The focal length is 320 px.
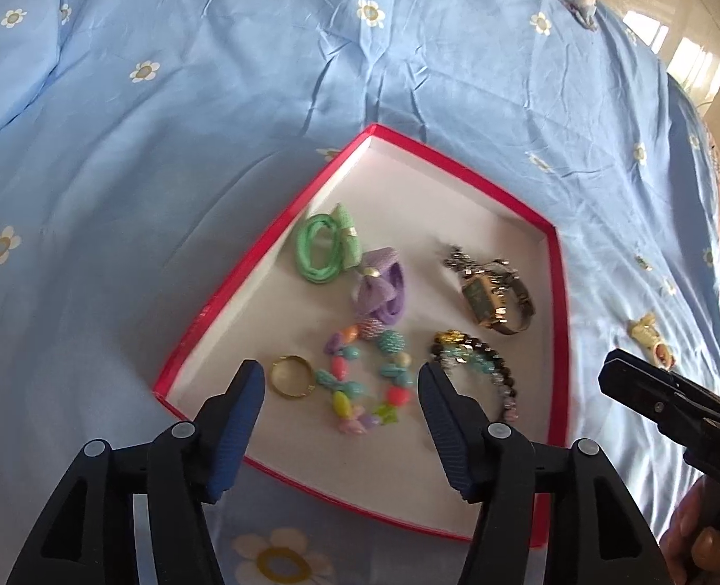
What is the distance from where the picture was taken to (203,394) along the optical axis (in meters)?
0.136

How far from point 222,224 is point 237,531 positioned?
0.574 feet

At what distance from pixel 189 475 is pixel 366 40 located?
0.474 m

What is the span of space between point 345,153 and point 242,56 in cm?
26.2

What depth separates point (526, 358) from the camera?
0.206 metres

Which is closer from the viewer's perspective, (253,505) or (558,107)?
(253,505)

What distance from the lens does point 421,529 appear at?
0.355 feet

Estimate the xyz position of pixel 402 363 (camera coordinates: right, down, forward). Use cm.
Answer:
(2.4, 3.9, 17.5)

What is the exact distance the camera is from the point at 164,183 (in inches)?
8.35

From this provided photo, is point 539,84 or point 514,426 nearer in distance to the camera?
point 514,426

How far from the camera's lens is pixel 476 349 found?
7.76 inches

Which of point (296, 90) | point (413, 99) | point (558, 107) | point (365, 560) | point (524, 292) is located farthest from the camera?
point (558, 107)

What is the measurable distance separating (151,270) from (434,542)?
216 millimetres

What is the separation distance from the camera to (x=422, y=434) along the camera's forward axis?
0.522ft

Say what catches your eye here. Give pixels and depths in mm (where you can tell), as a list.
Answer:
- watch (494,298): 200 mm
- yellow clip (649,343)
- gold ring (291,375)
- dark bead bracelet (482,365)
- colourful bead bracelet (364,386)
- red-rimmed box (219,298): 141 mm

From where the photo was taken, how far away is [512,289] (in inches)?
9.38

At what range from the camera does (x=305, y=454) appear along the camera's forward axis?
0.138 metres

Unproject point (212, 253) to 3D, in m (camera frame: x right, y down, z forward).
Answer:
(-0.086, -0.023, 0.176)
